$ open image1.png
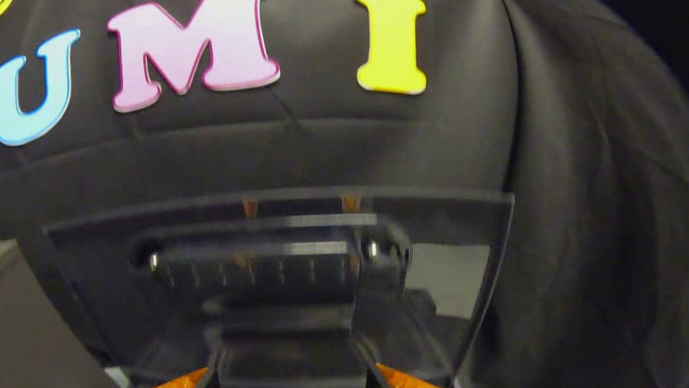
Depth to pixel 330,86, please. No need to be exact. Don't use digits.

Sixty-one centimetres.

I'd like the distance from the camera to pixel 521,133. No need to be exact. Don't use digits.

Seventy-two centimetres.

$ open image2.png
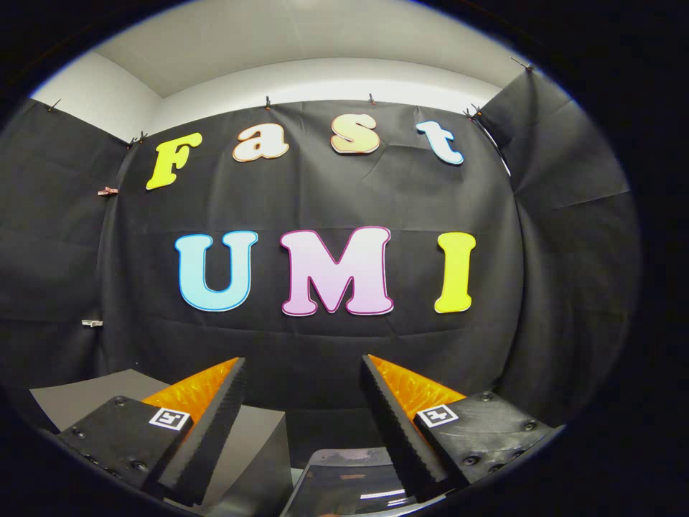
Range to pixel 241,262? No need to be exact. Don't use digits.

Seventy-four centimetres.

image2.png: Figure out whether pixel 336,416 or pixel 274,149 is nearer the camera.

Pixel 336,416.

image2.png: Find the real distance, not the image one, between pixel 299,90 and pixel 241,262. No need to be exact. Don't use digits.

One hundred seven centimetres.

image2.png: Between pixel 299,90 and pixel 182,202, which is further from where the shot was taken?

Pixel 299,90.

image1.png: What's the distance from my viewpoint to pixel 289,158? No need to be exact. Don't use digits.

Sixty-four centimetres.

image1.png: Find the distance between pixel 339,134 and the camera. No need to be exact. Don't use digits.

Sixty-five centimetres.

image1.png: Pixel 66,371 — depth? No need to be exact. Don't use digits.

Sixteen centimetres.

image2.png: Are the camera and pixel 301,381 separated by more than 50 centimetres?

Yes.

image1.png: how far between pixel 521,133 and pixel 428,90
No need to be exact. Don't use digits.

Thirty-one centimetres.

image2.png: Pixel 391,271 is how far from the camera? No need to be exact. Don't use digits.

Seventy-seven centimetres.

